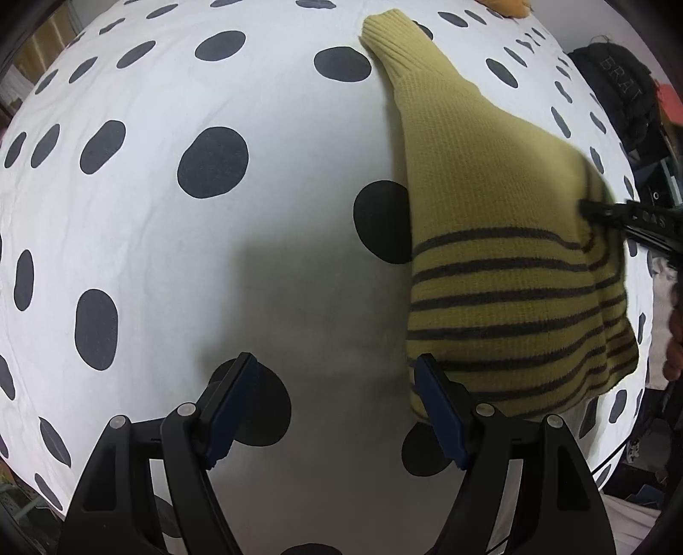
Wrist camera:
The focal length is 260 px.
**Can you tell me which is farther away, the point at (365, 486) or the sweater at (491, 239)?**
The point at (365, 486) is farther.

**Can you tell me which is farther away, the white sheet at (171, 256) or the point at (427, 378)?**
The white sheet at (171, 256) is farther.

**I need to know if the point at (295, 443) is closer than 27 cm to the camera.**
Yes

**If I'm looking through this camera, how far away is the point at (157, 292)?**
Looks like 12.3 cm.

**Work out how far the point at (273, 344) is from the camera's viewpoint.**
Somewhere near 13.5 cm.

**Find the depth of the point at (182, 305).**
Roughly 12.5 cm.

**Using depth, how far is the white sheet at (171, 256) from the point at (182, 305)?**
Best guess: 2.8 cm.

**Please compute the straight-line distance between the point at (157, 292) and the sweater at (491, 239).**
I get 17.8 cm.

